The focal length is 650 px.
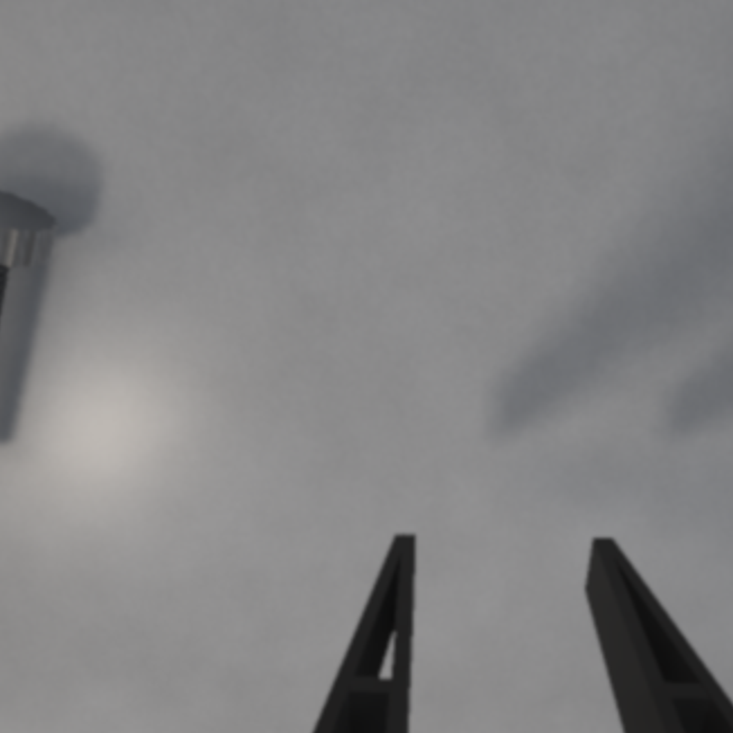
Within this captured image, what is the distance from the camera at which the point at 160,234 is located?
0.096 meters

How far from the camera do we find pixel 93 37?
0.088m

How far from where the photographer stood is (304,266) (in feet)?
0.315

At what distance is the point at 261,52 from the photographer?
86mm

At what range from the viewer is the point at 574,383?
99 mm

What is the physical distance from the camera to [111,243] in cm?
9.7

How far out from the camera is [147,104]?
0.295ft

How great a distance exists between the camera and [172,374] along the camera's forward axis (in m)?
0.104
